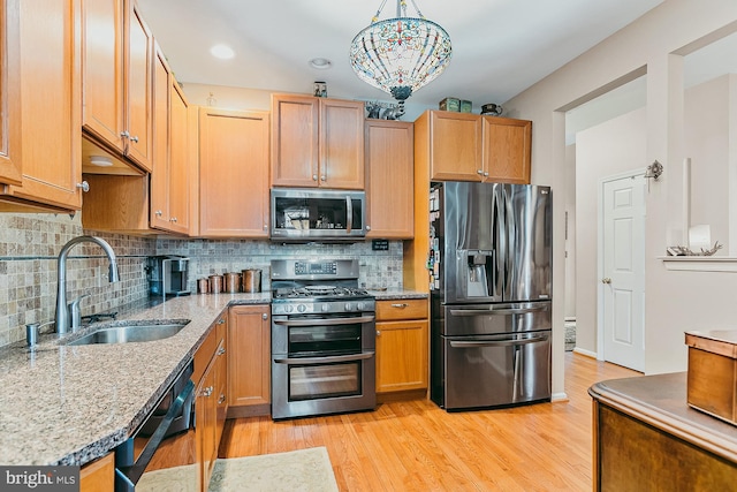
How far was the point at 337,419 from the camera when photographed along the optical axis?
290 cm

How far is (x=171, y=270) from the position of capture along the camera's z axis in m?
3.04

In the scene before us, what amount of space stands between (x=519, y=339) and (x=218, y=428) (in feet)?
7.58

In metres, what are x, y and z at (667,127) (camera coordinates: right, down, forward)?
(1.71, -0.68, 2.24)

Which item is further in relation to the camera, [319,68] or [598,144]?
[598,144]

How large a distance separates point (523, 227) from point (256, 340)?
2282 millimetres

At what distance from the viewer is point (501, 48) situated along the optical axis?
283 cm

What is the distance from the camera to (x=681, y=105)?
2242 mm

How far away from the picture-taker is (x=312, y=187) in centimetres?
329

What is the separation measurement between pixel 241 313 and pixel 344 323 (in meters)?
0.77

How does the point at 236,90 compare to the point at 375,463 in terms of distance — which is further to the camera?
the point at 236,90

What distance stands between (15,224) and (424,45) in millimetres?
1851

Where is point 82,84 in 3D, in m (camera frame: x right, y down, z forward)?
(-0.93, -0.52, 1.26)

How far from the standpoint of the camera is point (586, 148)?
4.96m

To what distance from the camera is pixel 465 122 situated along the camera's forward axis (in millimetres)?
3383

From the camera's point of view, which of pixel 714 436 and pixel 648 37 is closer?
pixel 714 436

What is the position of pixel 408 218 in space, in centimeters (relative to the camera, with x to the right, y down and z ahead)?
(36, -25, 355)

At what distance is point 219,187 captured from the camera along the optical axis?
3.20 m

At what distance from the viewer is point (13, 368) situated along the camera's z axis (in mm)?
1201

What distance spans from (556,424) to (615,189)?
117 inches

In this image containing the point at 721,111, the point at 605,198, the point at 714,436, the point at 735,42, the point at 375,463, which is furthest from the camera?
the point at 605,198

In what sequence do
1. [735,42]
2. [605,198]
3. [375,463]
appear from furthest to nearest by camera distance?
[605,198]
[735,42]
[375,463]

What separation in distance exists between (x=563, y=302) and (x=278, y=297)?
239 cm
